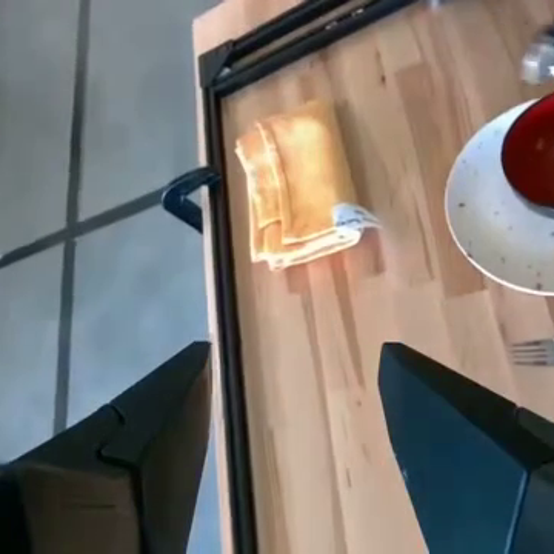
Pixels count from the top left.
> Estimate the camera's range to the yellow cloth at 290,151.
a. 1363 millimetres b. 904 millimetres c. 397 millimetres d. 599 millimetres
d. 599 millimetres
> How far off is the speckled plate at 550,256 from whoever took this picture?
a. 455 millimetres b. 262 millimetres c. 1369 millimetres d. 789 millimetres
a. 455 millimetres
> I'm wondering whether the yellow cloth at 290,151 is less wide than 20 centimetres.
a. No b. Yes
b. Yes
